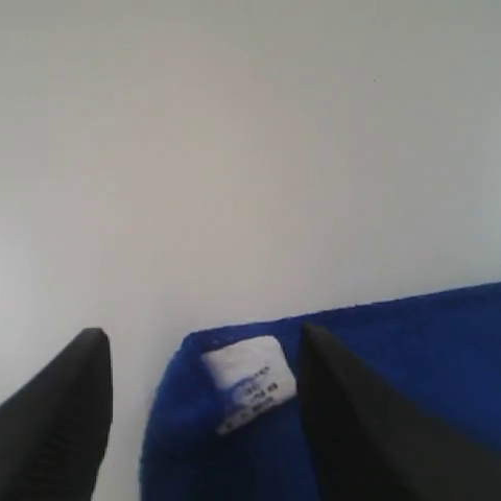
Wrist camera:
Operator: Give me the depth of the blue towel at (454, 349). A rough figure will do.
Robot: I'd estimate 16 cm.
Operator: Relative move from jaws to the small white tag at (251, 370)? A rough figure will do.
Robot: Should be 2 cm right, 2 cm down and 3 cm forward.
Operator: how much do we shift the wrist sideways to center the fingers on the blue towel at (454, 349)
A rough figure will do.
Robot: Maybe 8 cm right.
